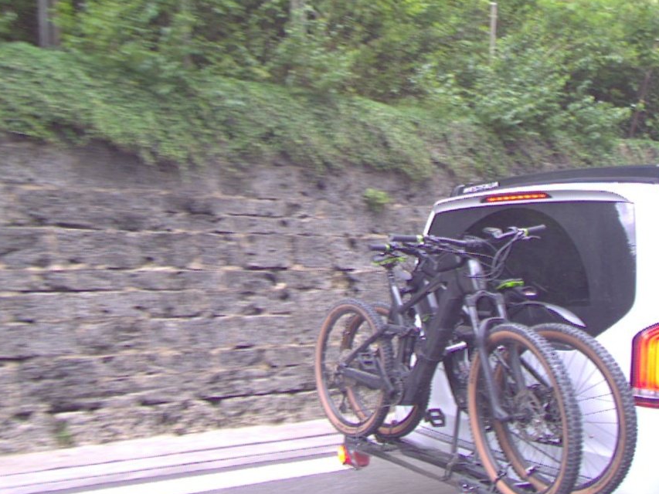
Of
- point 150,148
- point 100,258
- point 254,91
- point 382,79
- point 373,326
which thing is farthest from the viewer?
point 382,79

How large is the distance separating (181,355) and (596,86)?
961cm

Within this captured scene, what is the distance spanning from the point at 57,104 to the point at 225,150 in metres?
1.49

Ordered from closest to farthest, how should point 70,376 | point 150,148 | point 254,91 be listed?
point 70,376 → point 150,148 → point 254,91

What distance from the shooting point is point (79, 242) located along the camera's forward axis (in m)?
5.77

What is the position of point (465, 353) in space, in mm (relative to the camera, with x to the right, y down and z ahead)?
(494, 376, 2829)

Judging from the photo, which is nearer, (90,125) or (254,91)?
(90,125)

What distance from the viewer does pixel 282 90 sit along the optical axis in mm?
7130

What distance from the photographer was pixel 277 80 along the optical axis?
721cm

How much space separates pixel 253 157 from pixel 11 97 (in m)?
2.13

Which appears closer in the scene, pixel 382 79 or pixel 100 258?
pixel 100 258

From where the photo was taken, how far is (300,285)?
281 centimetres

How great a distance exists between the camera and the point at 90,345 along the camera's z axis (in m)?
5.68

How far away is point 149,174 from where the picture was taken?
624cm

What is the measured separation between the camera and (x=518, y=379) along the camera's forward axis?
2.87m

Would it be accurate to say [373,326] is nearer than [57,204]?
Yes

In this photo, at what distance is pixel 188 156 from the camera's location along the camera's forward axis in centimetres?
652

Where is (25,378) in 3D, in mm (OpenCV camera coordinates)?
(-2187, 907, 5328)

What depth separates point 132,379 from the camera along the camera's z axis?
5.68 meters

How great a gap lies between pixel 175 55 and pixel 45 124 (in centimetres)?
133

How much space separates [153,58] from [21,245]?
1904mm

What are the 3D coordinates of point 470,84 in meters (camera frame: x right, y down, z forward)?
(1.63, -1.83, 9.04)

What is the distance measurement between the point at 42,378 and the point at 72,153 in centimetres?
173
